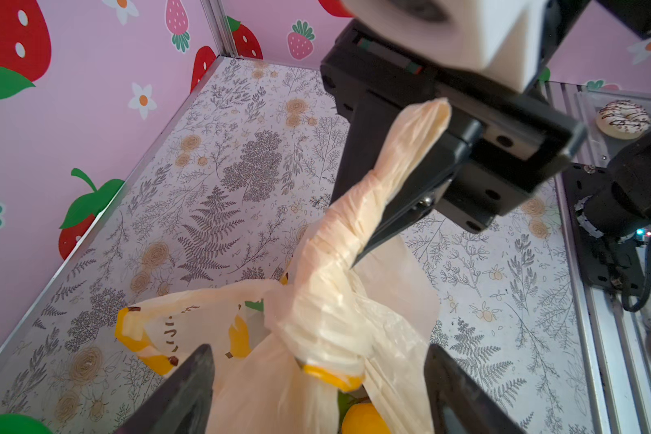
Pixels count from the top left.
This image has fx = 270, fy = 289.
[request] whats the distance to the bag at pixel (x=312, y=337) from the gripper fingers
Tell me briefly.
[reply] My estimate: 0.021 meters.
